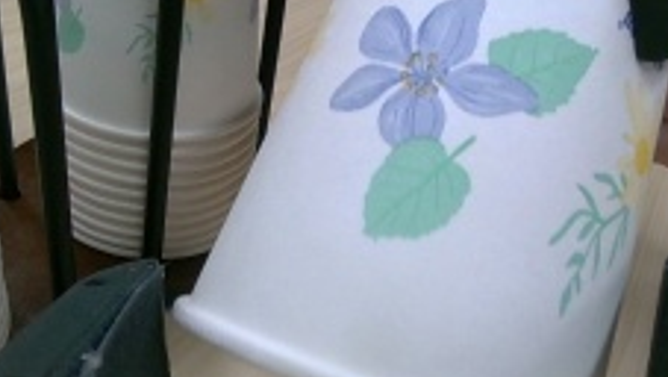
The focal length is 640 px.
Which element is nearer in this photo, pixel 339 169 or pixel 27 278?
pixel 339 169

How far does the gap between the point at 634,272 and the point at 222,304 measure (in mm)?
277

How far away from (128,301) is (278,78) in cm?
31.4

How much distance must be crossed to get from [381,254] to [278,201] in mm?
17

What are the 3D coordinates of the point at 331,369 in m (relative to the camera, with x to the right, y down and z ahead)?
(0.000, 0.023, 0.078)

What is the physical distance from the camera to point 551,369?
3.17 inches

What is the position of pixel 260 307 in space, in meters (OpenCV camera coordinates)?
(-0.010, 0.016, 0.084)

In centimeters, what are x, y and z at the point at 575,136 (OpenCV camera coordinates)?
(3.2, -0.7, 8.4)

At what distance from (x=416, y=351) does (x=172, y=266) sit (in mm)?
160

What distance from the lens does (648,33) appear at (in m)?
0.09

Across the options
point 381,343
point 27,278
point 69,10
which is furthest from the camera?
point 27,278

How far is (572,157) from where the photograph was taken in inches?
3.30

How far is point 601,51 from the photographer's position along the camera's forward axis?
86mm

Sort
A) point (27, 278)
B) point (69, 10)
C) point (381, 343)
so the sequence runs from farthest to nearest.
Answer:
point (27, 278) > point (69, 10) > point (381, 343)

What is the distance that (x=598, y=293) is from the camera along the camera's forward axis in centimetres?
8.5

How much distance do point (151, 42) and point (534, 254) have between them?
13.4cm

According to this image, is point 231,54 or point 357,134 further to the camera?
point 231,54

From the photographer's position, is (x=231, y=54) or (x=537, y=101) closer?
(x=537, y=101)

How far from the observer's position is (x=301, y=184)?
87 millimetres

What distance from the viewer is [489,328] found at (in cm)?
7.8

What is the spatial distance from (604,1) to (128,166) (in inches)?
5.95

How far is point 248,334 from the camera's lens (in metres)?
0.08

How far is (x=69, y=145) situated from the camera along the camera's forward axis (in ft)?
0.66
